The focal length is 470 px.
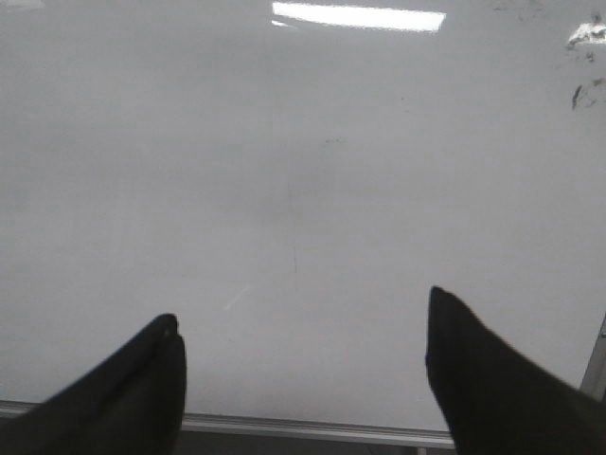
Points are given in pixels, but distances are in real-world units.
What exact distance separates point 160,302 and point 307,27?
231mm

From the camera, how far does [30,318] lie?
1.240ft

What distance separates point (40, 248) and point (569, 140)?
1.262 feet

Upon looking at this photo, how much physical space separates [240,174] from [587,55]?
23.5 cm

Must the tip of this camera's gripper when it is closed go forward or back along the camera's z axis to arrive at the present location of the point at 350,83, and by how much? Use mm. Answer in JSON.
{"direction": "forward", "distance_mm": 186}

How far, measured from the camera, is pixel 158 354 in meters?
0.096

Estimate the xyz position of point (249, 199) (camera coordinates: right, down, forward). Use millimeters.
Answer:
(-36, -12, 334)

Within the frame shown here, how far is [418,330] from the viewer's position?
37.0 cm

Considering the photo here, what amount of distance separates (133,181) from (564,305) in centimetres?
33.3

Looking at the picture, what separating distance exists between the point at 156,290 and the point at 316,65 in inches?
8.16

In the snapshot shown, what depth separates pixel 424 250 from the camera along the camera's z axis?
0.345 meters

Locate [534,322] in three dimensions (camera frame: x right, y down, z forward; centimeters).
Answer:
(18.2, 8.2, 36.5)

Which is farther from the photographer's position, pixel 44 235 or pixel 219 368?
pixel 219 368

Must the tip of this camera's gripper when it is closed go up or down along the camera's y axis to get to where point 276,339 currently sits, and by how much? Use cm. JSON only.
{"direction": "down", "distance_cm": 6.8}

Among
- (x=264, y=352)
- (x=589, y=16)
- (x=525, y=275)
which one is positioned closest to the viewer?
(x=589, y=16)

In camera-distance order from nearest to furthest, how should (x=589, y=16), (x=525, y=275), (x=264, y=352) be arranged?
(x=589, y=16) → (x=525, y=275) → (x=264, y=352)

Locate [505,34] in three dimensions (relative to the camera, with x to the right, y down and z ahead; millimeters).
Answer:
(126, -112, 289)

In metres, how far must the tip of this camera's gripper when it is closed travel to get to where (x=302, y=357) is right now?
0.280

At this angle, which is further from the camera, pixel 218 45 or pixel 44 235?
pixel 44 235

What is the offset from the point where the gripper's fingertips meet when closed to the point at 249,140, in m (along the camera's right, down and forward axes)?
(-0.038, -0.084, 0.202)

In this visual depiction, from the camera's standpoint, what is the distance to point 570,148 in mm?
314

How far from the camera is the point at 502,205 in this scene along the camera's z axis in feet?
1.082

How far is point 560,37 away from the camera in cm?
28.9

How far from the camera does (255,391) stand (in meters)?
0.399

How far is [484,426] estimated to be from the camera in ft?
0.288

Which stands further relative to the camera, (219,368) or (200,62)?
(219,368)

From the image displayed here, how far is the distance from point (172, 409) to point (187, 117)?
241 mm
